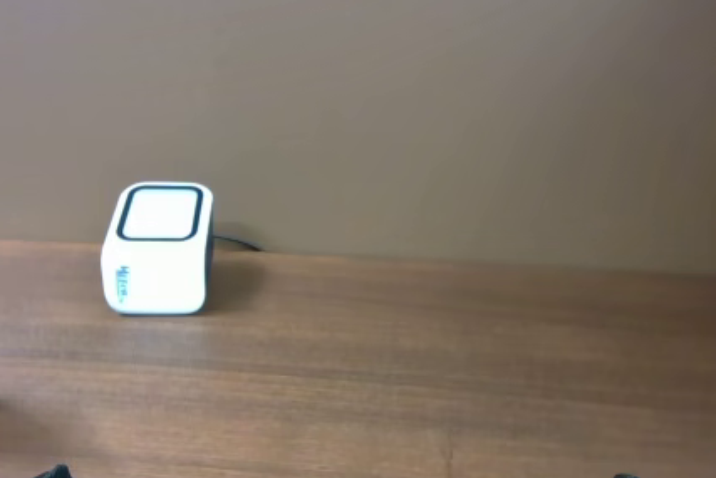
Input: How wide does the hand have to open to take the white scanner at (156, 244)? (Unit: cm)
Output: About 9.4 centimeters across.
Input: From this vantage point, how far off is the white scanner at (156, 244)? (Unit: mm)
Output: Estimated at 480 millimeters.
